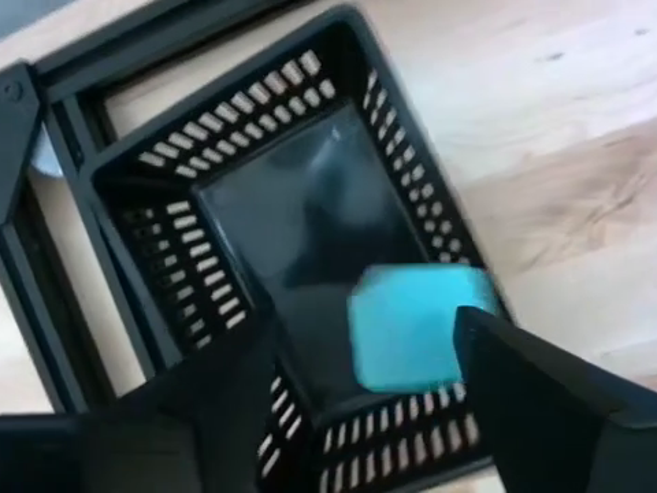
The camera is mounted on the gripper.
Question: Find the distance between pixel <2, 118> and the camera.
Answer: 196 millimeters

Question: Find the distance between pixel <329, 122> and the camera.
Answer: 195 millimeters

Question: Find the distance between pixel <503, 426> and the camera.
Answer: 82 millimeters

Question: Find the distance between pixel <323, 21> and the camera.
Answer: 139 millimeters

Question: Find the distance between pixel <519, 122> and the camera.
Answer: 184 millimeters

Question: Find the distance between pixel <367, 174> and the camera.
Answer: 195 millimeters

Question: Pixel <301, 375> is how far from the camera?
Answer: 212 millimeters

